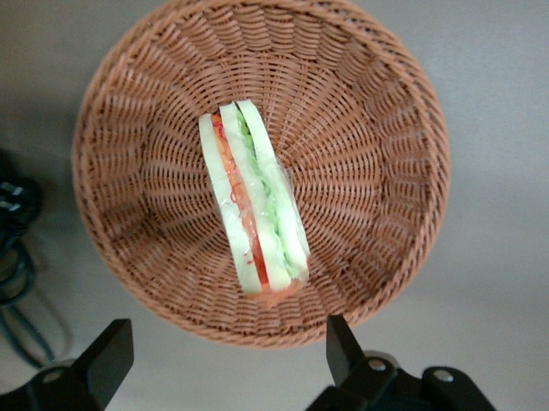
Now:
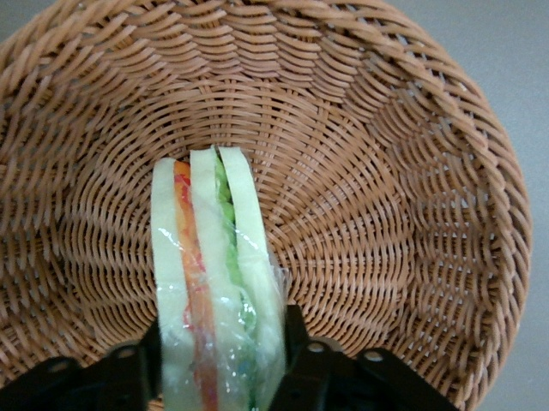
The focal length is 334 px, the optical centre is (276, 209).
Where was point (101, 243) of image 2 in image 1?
[170, 180]
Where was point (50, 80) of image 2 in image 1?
[133, 72]
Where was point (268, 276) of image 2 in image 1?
[277, 169]
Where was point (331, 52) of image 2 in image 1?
[301, 27]
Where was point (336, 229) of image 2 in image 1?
[324, 146]
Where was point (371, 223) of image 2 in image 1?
[348, 139]
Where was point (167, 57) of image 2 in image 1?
[199, 47]
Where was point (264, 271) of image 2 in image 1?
[274, 167]
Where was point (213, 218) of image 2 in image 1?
[243, 142]
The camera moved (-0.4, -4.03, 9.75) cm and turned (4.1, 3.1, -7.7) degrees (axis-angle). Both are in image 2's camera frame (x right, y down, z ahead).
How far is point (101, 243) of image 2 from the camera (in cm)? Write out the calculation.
In image 1: (170, 180)
Lens distortion: small
With the camera's turn undone = (170, 180) rotated by (-4.1, -3.1, 7.7) degrees = (154, 188)
Disparity in y = 188 - 243 = -55 px
Pixels from centre = 188 - 209 = -21 px
Depth = (focal length × move down - pixels from centre × move ahead) / disparity = (334 × (-4.03) - (-21) × 9.75) / (-55) = (-1346.02 - (-204.75)) / (-55) = -1141.27 / (-55) = 20.8 cm
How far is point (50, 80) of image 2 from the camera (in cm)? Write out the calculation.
In image 1: (133, 72)
Lens distortion: small
With the camera's turn undone = (133, 72) rotated by (-4.1, -3.1, 7.7) degrees = (134, 78)
Disparity in x = 134 - 50 = 84 px
Pixels from centre = 134 - 276 = -142 px
Depth = (focal length × move right - pixels from centre × move ahead) / disparity = (334 × (-0.4) - (-142) × 9.75) / 84 = (-133.6 - (-1384.5)) / 84 = 1250.9 / 84 = 14.9 cm
